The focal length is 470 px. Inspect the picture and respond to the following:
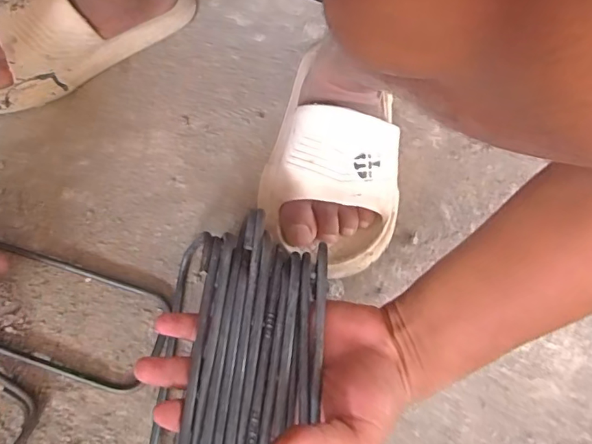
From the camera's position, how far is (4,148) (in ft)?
1.354

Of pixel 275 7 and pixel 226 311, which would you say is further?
pixel 275 7

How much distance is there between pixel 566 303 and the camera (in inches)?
11.84

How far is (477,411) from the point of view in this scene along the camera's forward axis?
0.422 metres

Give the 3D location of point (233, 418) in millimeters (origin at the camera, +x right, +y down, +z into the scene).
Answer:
(-42, 119, 305)

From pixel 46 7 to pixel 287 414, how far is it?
0.409 meters

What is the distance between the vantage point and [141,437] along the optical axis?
36.1cm

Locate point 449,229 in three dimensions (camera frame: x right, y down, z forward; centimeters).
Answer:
(13.8, 0.3, 48.2)

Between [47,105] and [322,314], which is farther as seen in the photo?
[47,105]

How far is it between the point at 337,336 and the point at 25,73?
36.6 centimetres

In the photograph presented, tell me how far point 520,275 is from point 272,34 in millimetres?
369

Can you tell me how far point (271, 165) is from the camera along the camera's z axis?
45.2 cm

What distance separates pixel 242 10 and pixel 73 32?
211 mm

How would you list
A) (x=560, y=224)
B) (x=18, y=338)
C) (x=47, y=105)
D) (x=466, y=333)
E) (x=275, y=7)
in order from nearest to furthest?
(x=560, y=224) → (x=466, y=333) → (x=18, y=338) → (x=47, y=105) → (x=275, y=7)

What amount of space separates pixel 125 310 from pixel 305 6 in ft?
1.354

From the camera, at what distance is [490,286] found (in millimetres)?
311

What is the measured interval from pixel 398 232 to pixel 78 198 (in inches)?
11.85

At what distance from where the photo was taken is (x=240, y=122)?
0.481m

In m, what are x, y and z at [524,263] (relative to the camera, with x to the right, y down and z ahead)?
(0.125, 0.020, 0.301)

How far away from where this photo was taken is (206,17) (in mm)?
522

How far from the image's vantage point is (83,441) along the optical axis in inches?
13.74

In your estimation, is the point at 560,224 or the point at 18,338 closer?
the point at 560,224

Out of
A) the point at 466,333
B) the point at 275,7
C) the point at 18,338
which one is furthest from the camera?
the point at 275,7
